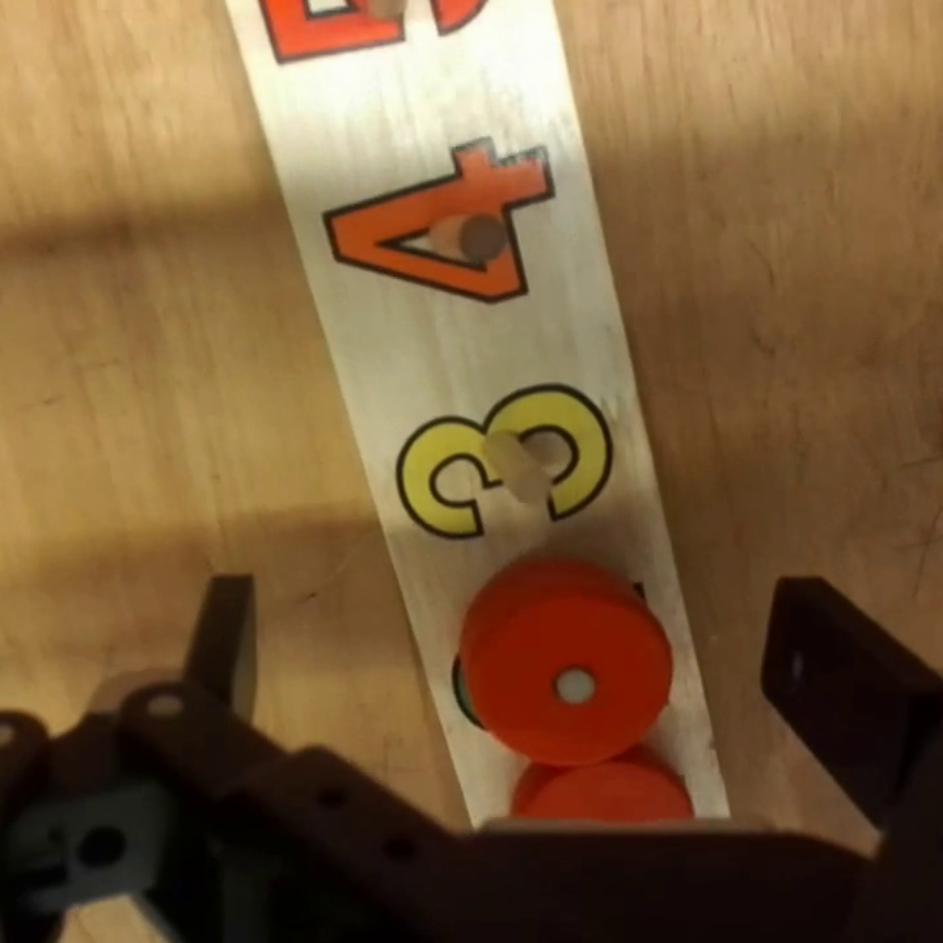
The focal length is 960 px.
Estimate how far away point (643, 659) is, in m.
0.17
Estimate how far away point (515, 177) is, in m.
0.18
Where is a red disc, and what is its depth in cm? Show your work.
Pixel: (566, 652)
Edge pixels: (461, 662), (671, 662)
Size in the image = 671 − 461 = 210 px
Physical size ≈ 3.7 cm
Depth = focal length × physical size ÷ size in the image = 960 × 3.7 ÷ 210 = 16.9 cm
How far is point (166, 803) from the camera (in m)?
0.11
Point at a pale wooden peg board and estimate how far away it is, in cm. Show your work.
Pixel: (373, 109)
Edge pixels: (355, 434), (633, 373)
Size in the image = √((633 − 355)² + (434 − 373)²) = 285 px
Physical size ≈ 5.6 cm
Depth = focal length × physical size ÷ size in the image = 960 × 5.6 ÷ 285 = 18.9 cm
